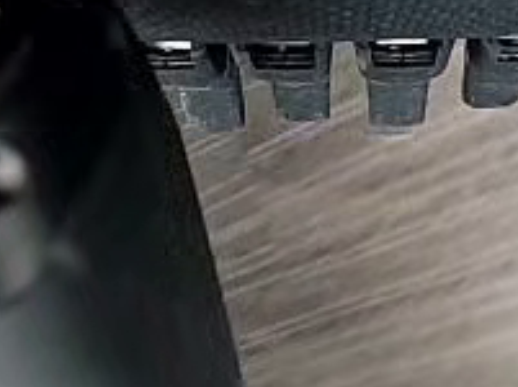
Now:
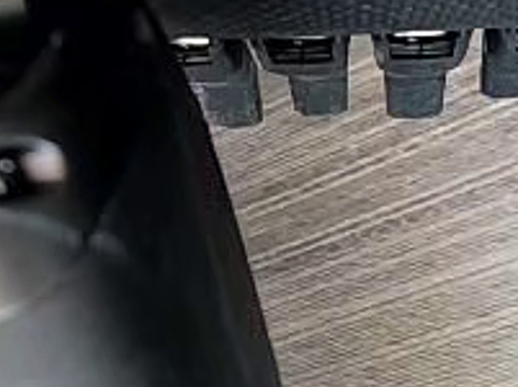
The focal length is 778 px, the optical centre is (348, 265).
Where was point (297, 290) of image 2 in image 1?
[336, 350]
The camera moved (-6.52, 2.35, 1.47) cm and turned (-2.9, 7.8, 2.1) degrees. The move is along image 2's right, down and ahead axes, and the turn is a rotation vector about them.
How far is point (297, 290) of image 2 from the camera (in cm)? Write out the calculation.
Same point in image 1: (336, 350)
Lens distortion: small
Without the rotation = (336, 350) rotated by (2.9, -7.8, -2.1) degrees = (232, 313)
Shift in x = 232 - 297 = -65 px
Pixels from centre = 232 - 348 = -116 px
Depth = (focal length × move right - pixels from centre × move ahead) / shift = (778 × (-6.52) - (-116) × 1.47) / (-65) = (-5072.56 - (-170.52)) / (-65) = -4902.04 / (-65) = 75.4 cm
